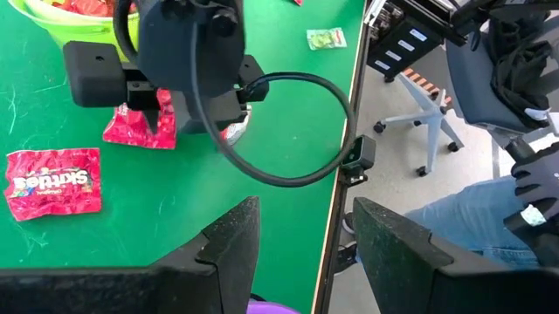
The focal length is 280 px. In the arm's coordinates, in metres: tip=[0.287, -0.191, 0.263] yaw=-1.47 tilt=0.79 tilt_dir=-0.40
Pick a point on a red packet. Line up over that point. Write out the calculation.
Red packet: at (53, 177)
Where the gripper would land: (194, 240)
Gap right in the image ≈ -0.149 m
Gap up in the image ≈ 0.059 m
Image right, in the arm's axes = (cos(yaw), sin(yaw)) = (cos(-1.47), sin(-1.47)) = (0.101, -0.995)
Image up, in the arm's axes = (-sin(yaw), cos(yaw)) = (0.995, 0.101)
Move = gap right * image right + gap up * image up = -0.149 * (0.101, -0.995) + 0.059 * (0.995, 0.101) = (0.044, 0.154) m
Target = tip + move = (0.287, -0.191) + (0.044, 0.154) = (0.331, -0.037) m
Length of the move = sqrt(0.044^2 + 0.154^2) = 0.160 m
Lined up to begin with (within 0.02 m)? 0.160 >= 0.02, so no
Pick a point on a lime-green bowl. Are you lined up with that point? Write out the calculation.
Lime-green bowl: at (68, 27)
Where the gripper would land: (194, 240)
Gap right in the image ≈ -0.144 m
Gap up in the image ≈ 0.177 m
Image right, in the arm's axes = (cos(yaw), sin(yaw)) = (cos(-1.47), sin(-1.47)) = (0.101, -0.995)
Image up, in the arm's axes = (-sin(yaw), cos(yaw)) = (0.995, 0.101)
Move = gap right * image right + gap up * image up = -0.144 * (0.101, -0.995) + 0.177 * (0.995, 0.101) = (0.162, 0.161) m
Target = tip + move = (0.287, -0.191) + (0.162, 0.161) = (0.449, -0.030) m
Length of the move = sqrt(0.162^2 + 0.161^2) = 0.228 m
Lined up (within 0.02 m)? 0.228 >= 0.02, so no
